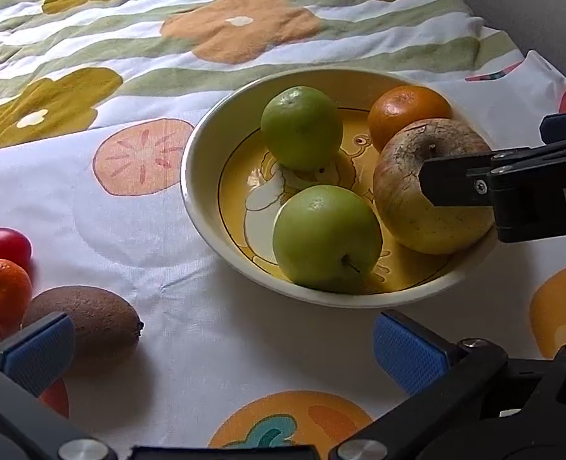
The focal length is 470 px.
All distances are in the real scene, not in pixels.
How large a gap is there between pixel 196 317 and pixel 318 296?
0.073 m

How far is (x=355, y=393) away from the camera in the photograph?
0.734 feet

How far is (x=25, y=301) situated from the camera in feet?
0.790

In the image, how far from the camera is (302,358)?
0.236 m

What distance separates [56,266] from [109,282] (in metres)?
0.041

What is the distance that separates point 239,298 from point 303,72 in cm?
17.6

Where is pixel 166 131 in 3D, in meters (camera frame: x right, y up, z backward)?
(-0.090, 0.076, -0.353)

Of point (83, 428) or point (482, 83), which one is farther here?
point (482, 83)

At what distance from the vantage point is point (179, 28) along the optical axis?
805 millimetres

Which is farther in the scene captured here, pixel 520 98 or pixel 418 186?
pixel 520 98

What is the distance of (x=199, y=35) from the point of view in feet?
2.579

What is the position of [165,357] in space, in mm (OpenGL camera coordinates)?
(-60, -67, -237)

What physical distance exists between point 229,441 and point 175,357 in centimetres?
5.4

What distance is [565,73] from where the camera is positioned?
2.714 feet

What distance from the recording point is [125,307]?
22.6cm

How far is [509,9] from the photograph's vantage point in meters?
0.928

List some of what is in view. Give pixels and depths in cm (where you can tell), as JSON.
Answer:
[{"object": "kiwi", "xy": [95, 321], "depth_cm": 21.3}, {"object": "large russet apple", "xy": [414, 194]}, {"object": "white fruit-print cloth", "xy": [168, 265], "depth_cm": 27.3}, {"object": "flowered quilt", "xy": [104, 42], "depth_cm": 76.9}, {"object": "yellow bowl", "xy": [206, 213], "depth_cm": 26.4}]

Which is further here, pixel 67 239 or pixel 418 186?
pixel 67 239
